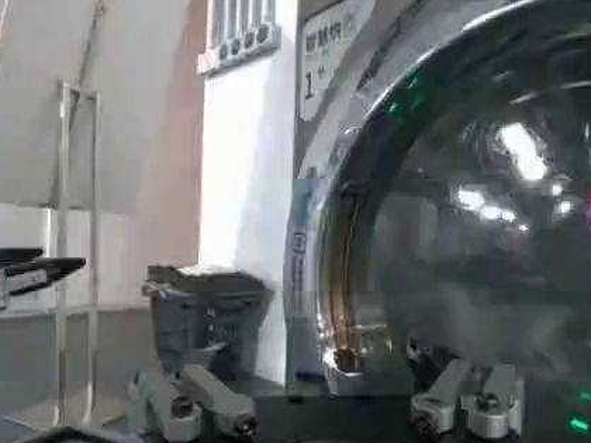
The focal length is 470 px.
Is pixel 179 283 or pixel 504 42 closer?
pixel 504 42

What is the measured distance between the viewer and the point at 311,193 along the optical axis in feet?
1.609

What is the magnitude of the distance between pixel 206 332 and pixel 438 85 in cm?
140.8

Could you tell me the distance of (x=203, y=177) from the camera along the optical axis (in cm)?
223.8

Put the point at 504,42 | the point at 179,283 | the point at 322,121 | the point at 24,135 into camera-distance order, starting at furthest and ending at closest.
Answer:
the point at 179,283
the point at 24,135
the point at 322,121
the point at 504,42

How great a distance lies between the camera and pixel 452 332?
493mm

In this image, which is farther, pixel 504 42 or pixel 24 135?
pixel 24 135

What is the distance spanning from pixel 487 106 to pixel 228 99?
1812 millimetres

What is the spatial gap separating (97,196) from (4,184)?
26.0cm

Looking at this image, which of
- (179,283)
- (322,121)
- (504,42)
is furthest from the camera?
(179,283)

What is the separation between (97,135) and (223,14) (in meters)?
1.027

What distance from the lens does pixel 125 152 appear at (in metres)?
1.608

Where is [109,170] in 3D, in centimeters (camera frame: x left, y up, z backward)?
(62.4, 16.8, -157.2)

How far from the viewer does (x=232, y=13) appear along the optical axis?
2.130m

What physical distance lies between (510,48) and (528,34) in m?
0.018

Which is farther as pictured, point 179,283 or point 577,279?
point 179,283

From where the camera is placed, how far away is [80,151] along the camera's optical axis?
1456mm

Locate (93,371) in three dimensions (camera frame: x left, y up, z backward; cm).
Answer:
(66.1, -49.2, -150.1)

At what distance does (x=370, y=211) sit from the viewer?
50.1cm

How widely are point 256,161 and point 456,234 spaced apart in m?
1.505

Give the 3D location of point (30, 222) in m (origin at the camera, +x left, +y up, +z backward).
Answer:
(1.717, -0.011, -3.017)

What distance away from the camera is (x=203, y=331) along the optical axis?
165.3 centimetres

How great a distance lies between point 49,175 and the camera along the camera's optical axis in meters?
1.411
